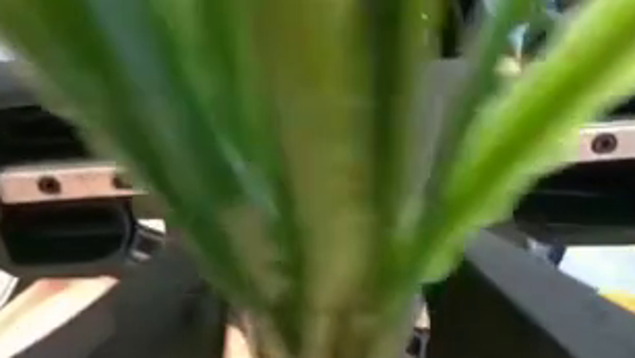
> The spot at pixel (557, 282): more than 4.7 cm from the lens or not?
Yes
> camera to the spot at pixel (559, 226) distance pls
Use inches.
7.2
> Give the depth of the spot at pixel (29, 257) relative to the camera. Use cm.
18.5
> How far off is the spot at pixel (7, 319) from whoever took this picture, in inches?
20.5
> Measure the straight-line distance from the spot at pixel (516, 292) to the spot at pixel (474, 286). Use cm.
0.9
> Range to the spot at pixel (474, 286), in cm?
8.9
